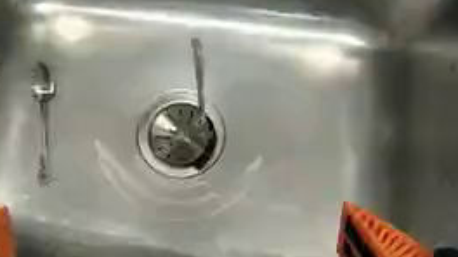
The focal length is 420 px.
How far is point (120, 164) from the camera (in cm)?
54.0
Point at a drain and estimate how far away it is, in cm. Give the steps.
Pixel: (181, 143)
Endpoints: (148, 113), (215, 161)
Size in the image = √((215 - 148)² + (161 - 113)²) = 82 px
Actual size ≈ 10.7 cm
Distance = focal length × actual size / size in the image = 420 × 10.7 / 82 = 54.8 cm
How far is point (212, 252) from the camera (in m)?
0.506
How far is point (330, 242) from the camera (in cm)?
49.9
